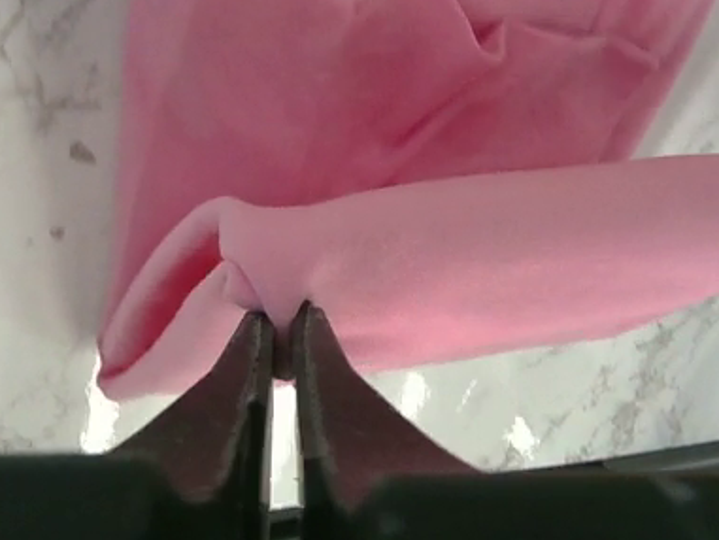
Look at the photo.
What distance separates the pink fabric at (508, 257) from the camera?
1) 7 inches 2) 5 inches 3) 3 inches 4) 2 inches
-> 1
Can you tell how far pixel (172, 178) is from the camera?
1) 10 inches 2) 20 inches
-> 1
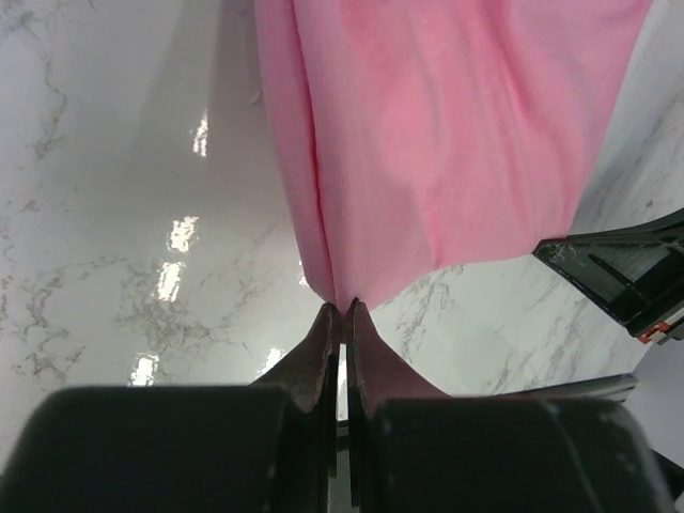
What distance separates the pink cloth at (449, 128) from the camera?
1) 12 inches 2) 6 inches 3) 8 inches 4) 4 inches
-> 3
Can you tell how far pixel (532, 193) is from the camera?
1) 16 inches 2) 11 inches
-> 2
